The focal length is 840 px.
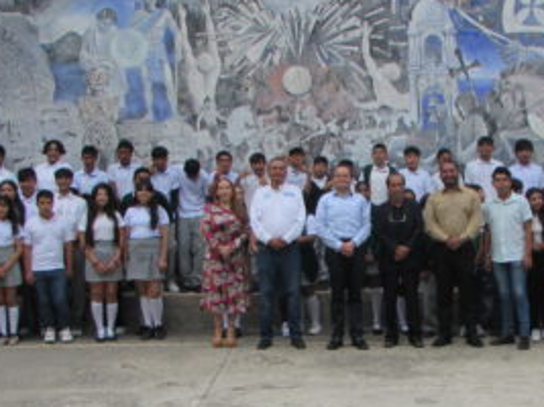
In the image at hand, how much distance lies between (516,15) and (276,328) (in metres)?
5.50

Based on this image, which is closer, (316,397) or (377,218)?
(316,397)

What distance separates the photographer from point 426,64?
11.5 meters

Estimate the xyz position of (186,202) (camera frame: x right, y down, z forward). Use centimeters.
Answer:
(-107, -1, 1073)

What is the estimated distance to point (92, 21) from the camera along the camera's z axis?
1184 centimetres

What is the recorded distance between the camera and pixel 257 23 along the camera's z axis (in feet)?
38.4

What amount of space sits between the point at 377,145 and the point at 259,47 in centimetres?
245

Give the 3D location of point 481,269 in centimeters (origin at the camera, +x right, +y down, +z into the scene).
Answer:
(236, 75, 922)

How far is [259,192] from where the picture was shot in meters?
9.11

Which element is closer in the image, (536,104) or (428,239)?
(428,239)

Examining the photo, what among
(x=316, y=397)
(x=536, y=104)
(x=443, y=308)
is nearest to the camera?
(x=316, y=397)

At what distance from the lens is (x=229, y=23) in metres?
11.7

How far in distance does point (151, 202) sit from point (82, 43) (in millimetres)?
3296

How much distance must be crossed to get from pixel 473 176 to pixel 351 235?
7.50ft

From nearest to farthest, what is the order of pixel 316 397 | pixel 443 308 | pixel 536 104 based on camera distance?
pixel 316 397
pixel 443 308
pixel 536 104

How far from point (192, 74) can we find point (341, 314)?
442 cm

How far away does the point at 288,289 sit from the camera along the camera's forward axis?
29.7 feet

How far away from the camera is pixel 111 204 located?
9691 mm

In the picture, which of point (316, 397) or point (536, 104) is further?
point (536, 104)

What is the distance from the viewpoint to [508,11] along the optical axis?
11.4 metres

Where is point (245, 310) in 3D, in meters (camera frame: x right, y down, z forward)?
(-0.29, 1.21, 9.46)

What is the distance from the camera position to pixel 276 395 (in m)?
6.82

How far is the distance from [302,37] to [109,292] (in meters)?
4.46
